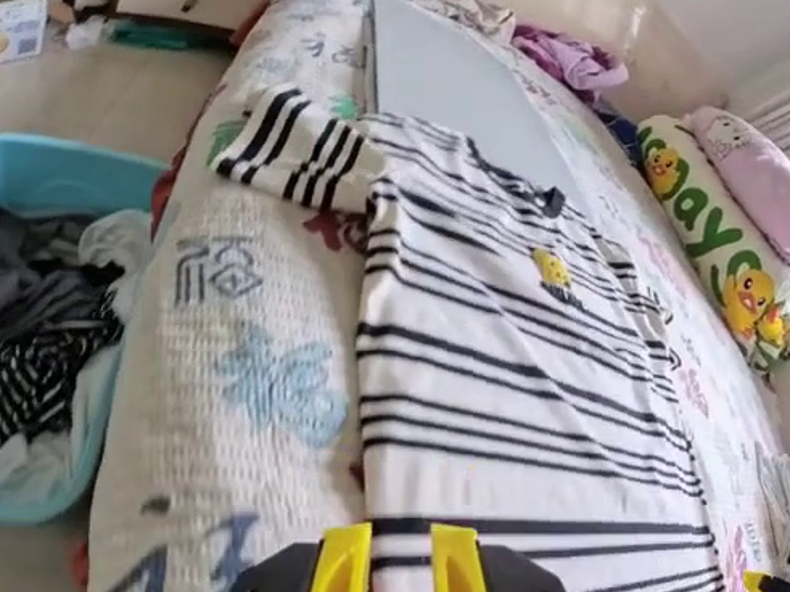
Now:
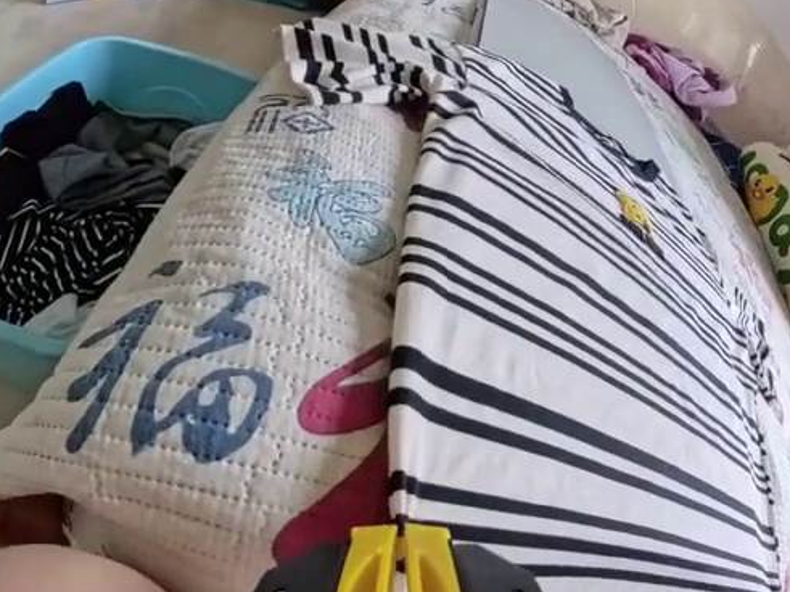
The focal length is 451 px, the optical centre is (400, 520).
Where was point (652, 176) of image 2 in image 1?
[559, 207]
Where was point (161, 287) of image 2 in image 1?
[159, 528]
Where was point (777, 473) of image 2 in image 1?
[707, 468]
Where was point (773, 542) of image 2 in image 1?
[708, 539]
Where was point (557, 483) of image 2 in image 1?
hidden
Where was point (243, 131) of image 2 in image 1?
[173, 298]
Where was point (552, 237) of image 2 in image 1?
[485, 336]
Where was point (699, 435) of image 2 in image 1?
[630, 479]
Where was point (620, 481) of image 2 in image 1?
[564, 557]
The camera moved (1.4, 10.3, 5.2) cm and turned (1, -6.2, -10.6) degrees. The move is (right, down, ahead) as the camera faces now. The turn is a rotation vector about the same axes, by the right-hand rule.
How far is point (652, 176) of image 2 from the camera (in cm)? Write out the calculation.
In image 1: (559, 207)
Lens distortion: too large to triangulate
Estimated depth ≈ 51.5 cm
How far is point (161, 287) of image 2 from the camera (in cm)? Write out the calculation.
In image 1: (159, 528)
Lens distortion: too large to triangulate
Estimated depth ≈ 19.1 cm
